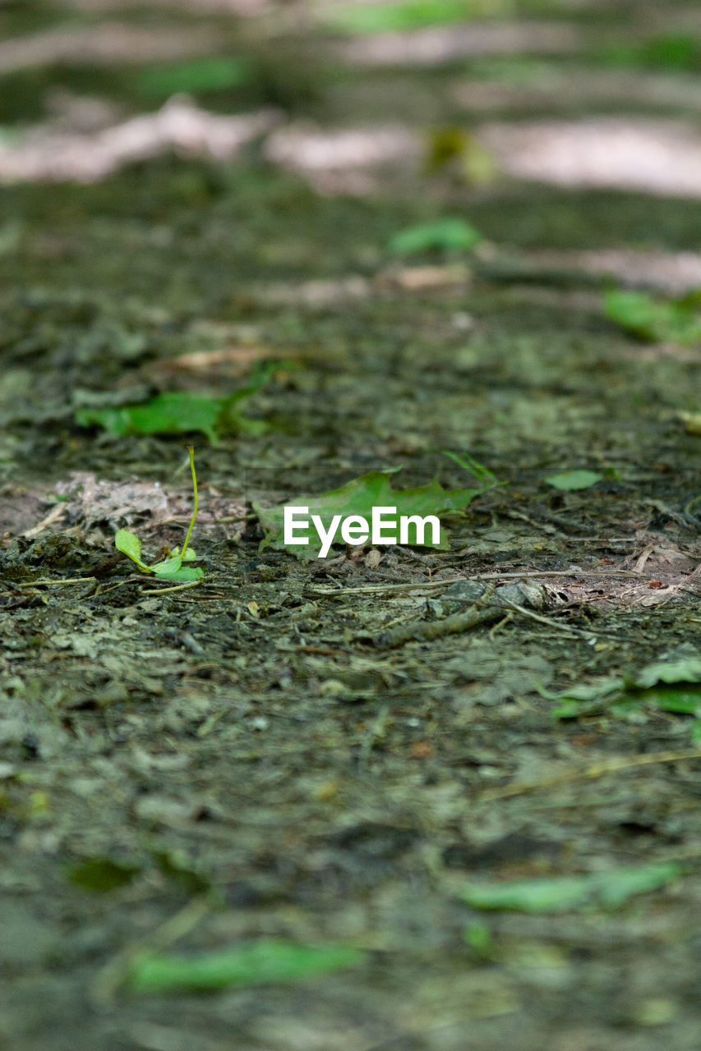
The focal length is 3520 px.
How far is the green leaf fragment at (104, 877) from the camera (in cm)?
117.1
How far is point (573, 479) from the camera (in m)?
1.43
